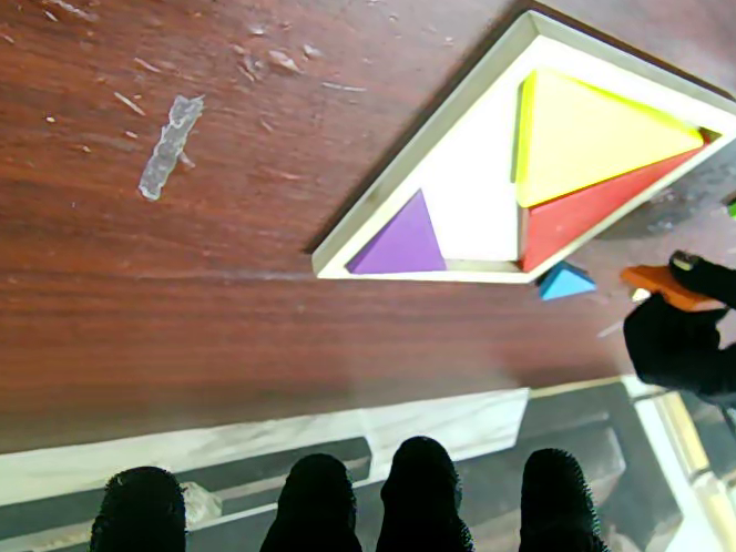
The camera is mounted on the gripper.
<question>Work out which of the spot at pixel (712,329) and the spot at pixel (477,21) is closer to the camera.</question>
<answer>From the camera's viewpoint, the closer of the spot at pixel (712,329) and the spot at pixel (477,21) is the spot at pixel (477,21).</answer>
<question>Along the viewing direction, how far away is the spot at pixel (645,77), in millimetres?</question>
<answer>The spot at pixel (645,77) sits 232 mm from the camera.</answer>
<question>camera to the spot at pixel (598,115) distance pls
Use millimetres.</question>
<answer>From the look of it, the spot at pixel (598,115) is 250 mm from the camera.</answer>
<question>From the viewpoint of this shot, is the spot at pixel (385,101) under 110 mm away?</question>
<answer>No</answer>
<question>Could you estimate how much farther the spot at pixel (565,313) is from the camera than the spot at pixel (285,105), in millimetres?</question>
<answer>The spot at pixel (565,313) is more remote from the camera than the spot at pixel (285,105) by 329 mm.</answer>
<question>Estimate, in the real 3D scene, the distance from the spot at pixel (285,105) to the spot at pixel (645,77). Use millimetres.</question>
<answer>In the real scene, the spot at pixel (285,105) and the spot at pixel (645,77) are separated by 138 mm, point to point.</answer>
